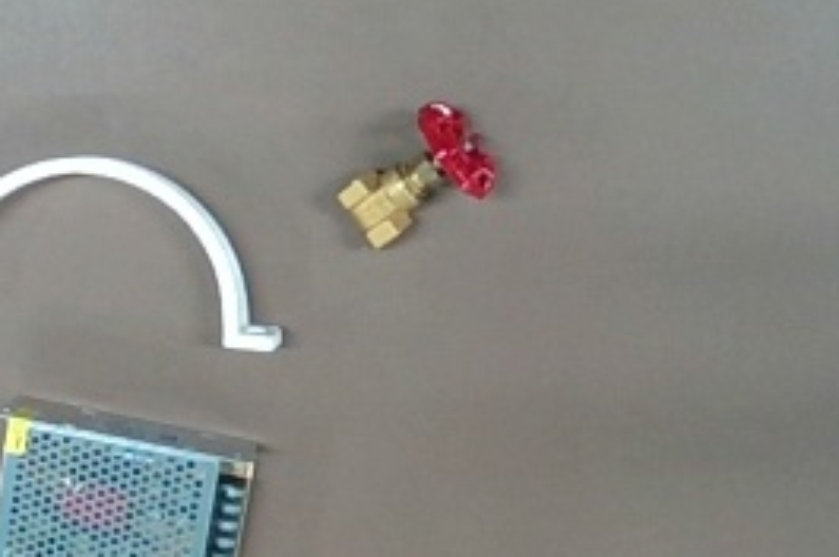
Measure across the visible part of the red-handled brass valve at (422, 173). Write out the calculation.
Real span ≈ 7.1 cm
Edges: (355, 218), (476, 137)
Span in the image = √((476 − 355)² + (218 − 137)²) = 146 px
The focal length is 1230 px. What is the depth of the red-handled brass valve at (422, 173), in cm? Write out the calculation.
Depth = focal length × real span ÷ span in the image = 1230 × 7.1 ÷ 146 = 59.8 cm
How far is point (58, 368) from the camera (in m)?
0.65
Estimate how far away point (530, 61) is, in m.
0.61
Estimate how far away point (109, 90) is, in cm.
62.2
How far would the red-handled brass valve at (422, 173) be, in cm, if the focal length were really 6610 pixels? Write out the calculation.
Depth = focal length × real span ÷ span in the image = 6610 × 7.1 ÷ 146 = 321.4 cm
